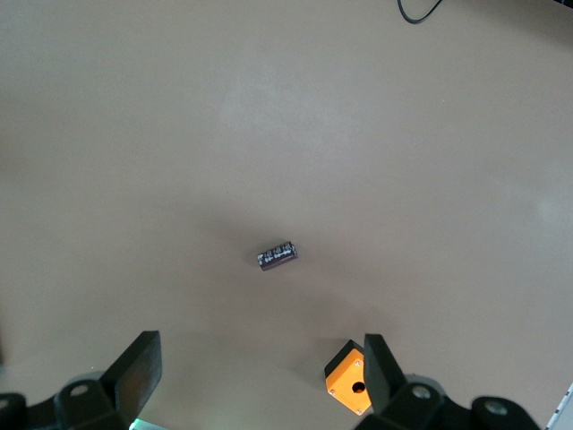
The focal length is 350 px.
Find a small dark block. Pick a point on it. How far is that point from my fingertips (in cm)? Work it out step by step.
Where the fingertips would meet: pixel (265, 342), depth ~ 16.4 cm
Small dark block: pixel (283, 253), depth ~ 56.7 cm
Ahead = object depth - fingertip depth = 56.7 - 16.4 = 40.3 cm
Right of the fingertips ~ 0.2 cm
Down from the fingertips ~ 0.0 cm
Straight-line distance = sqrt(ahead**2 + right**2 + down**2) = sqrt(40.3**2 + 0.2**2 + 0.0**2) = 40.3 cm
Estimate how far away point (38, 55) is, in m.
0.542
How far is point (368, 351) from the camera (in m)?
0.141
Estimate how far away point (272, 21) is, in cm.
53.4
